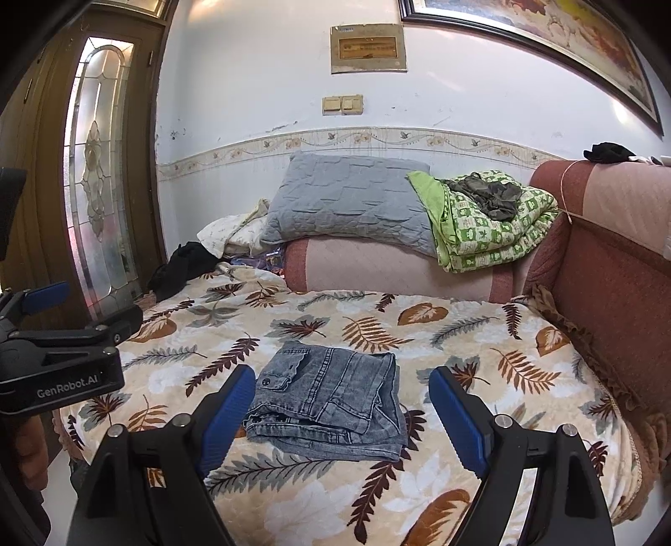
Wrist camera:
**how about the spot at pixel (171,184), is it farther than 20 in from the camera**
yes

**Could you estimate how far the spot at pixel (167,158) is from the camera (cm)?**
107.2 cm

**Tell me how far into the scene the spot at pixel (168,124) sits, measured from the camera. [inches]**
39.0 in

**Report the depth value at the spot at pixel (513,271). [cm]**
75.4 cm

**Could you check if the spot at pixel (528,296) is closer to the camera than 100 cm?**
yes

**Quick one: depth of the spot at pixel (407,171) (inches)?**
32.5 in

